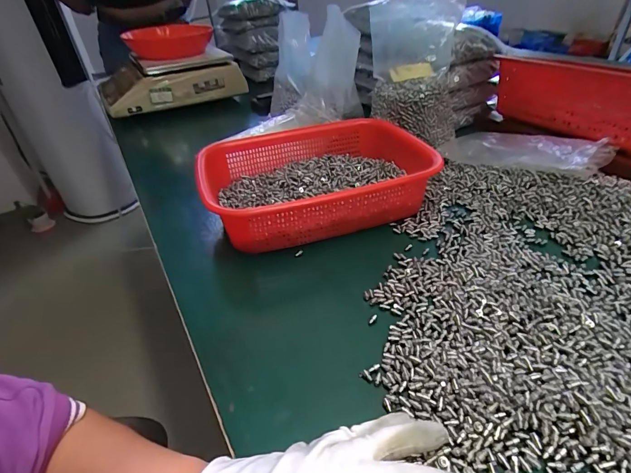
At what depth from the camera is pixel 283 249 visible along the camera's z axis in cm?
41.9

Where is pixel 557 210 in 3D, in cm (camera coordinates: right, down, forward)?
(29.3, -3.2, 43.2)

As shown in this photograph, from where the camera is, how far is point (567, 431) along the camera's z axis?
0.235 meters

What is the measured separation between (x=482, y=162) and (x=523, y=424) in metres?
0.378

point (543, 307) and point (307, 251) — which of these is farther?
point (307, 251)

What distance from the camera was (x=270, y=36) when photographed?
134.1cm

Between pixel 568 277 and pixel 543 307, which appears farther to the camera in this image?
pixel 568 277

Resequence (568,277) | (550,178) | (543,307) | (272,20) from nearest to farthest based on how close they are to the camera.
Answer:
(543,307) < (568,277) < (550,178) < (272,20)

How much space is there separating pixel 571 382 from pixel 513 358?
3.8 centimetres

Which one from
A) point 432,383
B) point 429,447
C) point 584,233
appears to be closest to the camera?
point 429,447

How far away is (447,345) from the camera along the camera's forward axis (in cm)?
29.5

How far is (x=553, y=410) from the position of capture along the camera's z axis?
0.797ft

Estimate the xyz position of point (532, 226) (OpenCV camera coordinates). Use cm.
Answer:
(25.8, -1.2, 42.5)

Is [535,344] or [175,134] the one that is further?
[175,134]

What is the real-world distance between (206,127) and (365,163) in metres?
0.580

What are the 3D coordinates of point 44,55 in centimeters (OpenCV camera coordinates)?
(-155.1, -104.0, 204.5)

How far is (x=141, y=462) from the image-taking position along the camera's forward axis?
0.735 feet

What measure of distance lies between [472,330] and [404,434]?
0.127 m

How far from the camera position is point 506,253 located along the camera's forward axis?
38.5 centimetres

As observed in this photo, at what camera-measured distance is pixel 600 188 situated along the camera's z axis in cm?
42.7

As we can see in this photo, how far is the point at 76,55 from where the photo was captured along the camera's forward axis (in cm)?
208.4

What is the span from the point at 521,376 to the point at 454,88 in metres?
0.513

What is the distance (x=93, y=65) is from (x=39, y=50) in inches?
13.03
